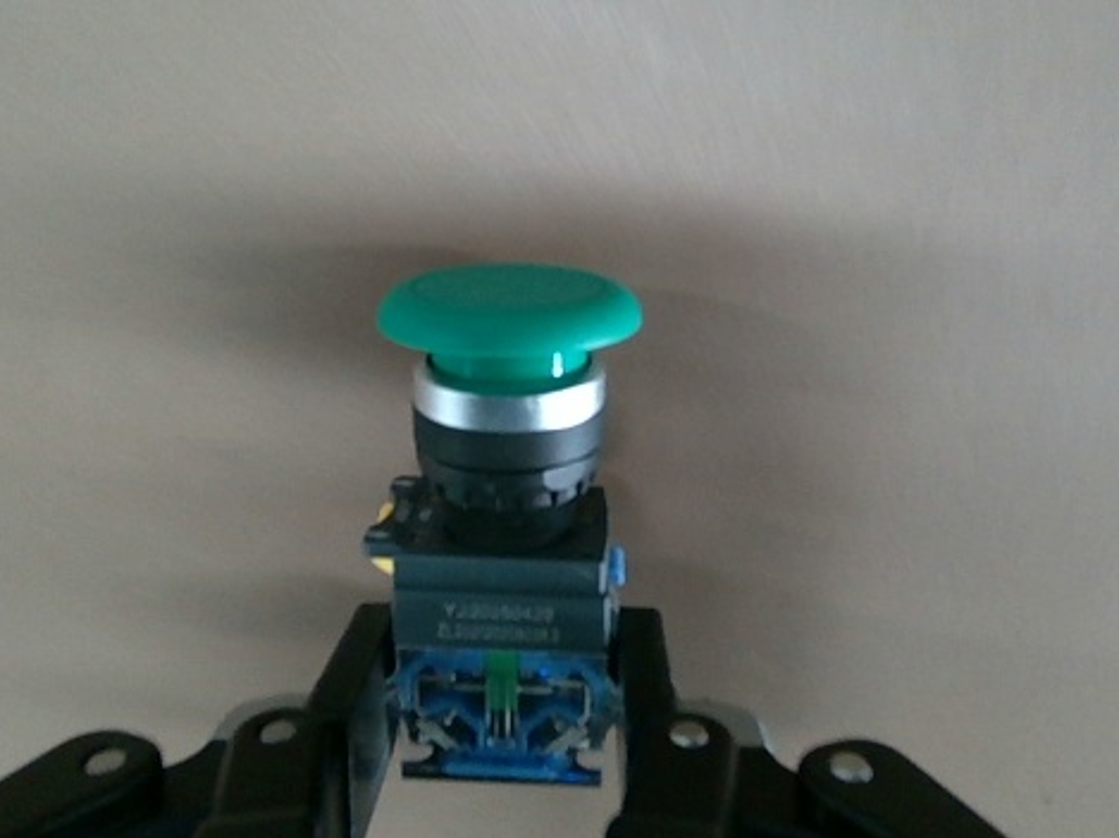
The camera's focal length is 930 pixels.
| the green cap z distance from camera | 13 centimetres |
| the green cap length estimate | 4 centimetres |
